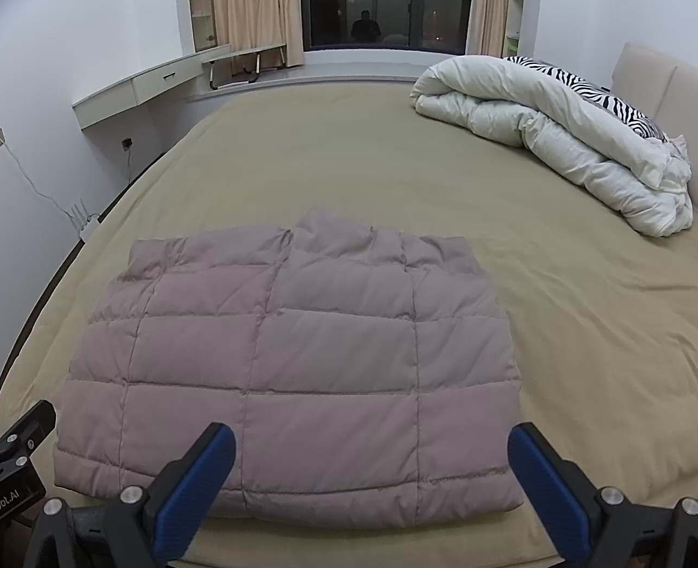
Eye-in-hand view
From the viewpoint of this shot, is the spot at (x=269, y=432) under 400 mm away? Yes
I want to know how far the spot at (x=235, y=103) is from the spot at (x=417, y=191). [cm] 112.8 cm
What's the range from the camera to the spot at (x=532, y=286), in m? 0.407 m
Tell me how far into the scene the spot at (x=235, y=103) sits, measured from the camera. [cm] 127.6 cm
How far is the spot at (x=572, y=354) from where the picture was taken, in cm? 32.5 cm
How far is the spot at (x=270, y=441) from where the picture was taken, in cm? 21.3 cm
